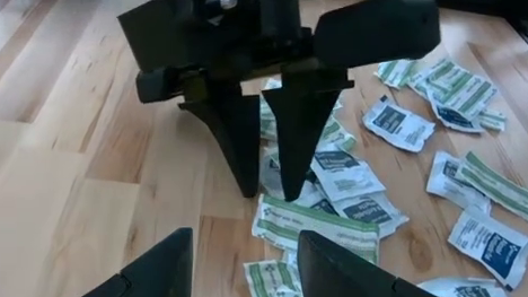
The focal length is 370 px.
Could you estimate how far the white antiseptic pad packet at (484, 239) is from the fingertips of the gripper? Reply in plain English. Estimated at 23.7 cm.
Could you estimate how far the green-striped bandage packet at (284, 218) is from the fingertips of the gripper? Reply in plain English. Estimated at 14.4 cm.
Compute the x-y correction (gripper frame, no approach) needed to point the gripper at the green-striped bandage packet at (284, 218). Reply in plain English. The gripper should go 3.5 cm to the right and 4.9 cm down.
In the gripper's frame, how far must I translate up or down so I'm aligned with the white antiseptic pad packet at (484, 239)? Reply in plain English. The TCP, moving up or down in the tool frame to center on the white antiseptic pad packet at (484, 239), needs to go 6.9 cm down.
